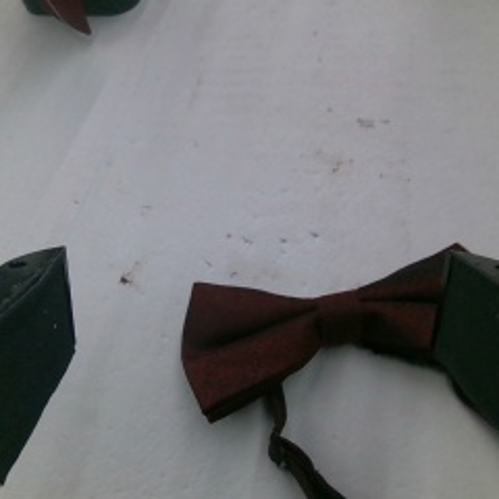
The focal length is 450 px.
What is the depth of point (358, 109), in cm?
24.0
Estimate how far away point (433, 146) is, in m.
0.22
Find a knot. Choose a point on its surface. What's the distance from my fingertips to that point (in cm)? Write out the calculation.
Where the fingertips would meet: at (246, 278), depth ≈ 11.4 cm
Knot: at (342, 310), depth ≈ 16.4 cm
Forward = object depth - fingertip depth = 16.4 - 11.4 = 5.0 cm
Right of the fingertips ≈ 3.9 cm
Down from the fingertips ≈ 1.5 cm
Total distance = √(forward² + right² + down²) = √(5.0² + 3.9² + 1.5²) = 6.5 cm
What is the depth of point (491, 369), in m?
0.08
